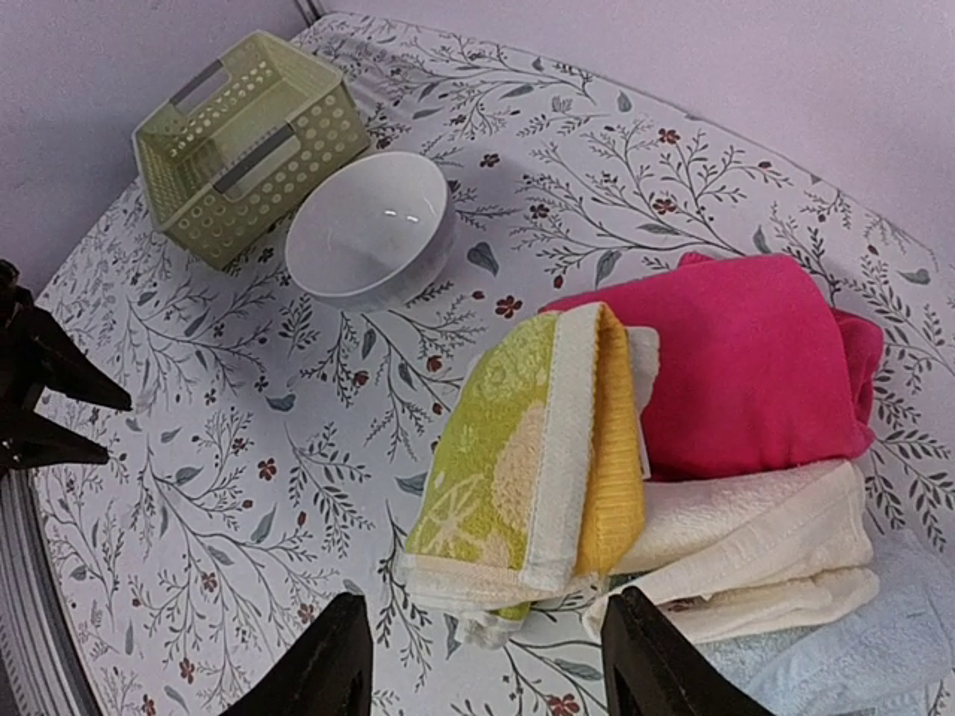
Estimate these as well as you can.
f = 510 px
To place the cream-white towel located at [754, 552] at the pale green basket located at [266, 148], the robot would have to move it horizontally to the left in the image.
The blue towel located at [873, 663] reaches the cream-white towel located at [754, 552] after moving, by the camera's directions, 0.045m to the left, 0.042m up and 0.044m forward.
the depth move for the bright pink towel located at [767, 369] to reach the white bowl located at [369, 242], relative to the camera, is farther
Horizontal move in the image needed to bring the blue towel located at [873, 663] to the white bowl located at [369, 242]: left.
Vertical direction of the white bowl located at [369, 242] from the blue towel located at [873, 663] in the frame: up
